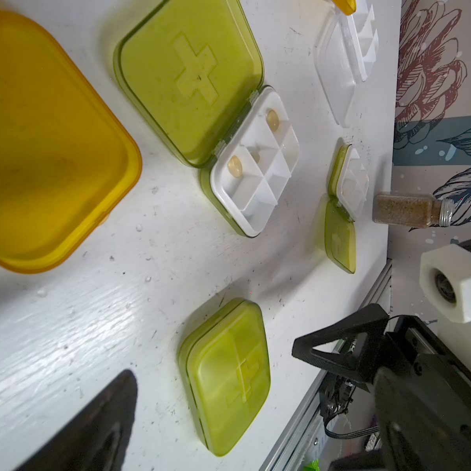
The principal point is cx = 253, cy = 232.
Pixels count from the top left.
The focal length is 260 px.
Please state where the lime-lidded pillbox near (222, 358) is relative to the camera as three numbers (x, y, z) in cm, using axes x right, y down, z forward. (-2.2, 8.4, 18.4)
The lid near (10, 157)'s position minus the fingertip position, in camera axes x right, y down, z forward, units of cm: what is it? (-9.3, -7.6, 0.6)
